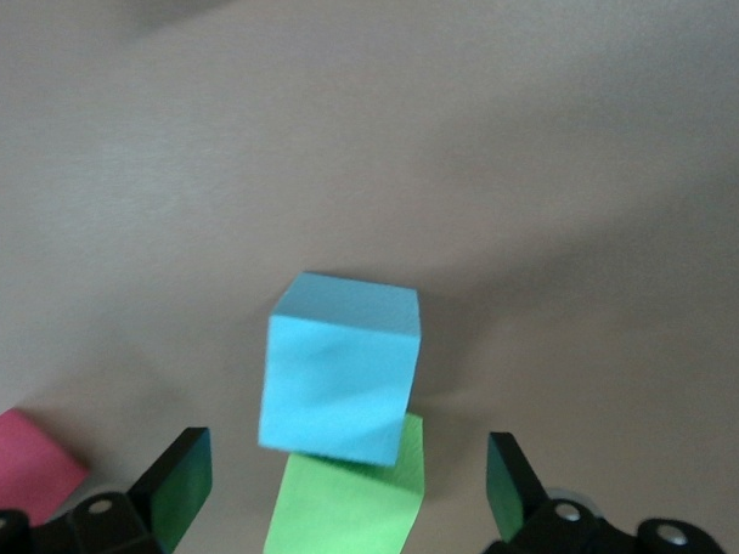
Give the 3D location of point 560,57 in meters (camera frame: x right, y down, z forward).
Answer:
(0.083, -0.095, 0.202)

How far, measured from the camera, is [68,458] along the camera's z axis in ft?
0.918

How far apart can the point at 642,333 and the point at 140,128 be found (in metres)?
0.266

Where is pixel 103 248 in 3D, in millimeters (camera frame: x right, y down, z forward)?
(-136, -15, 243)

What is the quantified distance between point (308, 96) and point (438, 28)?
64 mm

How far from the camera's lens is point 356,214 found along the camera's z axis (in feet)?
0.749

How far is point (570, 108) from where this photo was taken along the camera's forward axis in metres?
0.207

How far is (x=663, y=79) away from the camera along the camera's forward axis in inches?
7.91

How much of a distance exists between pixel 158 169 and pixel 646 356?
262 mm

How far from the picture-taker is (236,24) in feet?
0.683

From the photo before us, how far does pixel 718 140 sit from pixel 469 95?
0.373 ft

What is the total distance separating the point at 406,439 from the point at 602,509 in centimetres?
13.1

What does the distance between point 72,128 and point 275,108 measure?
100 mm

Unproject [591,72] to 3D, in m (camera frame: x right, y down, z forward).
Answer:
(0.097, -0.090, 0.202)

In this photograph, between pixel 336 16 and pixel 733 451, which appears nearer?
pixel 336 16

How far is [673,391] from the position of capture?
0.242 m

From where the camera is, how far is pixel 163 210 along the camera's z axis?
235mm

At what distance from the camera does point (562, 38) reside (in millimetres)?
200

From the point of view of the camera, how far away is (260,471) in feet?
0.905

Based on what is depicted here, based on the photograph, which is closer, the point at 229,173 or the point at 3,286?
the point at 229,173

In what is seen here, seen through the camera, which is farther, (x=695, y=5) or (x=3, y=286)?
(x=3, y=286)
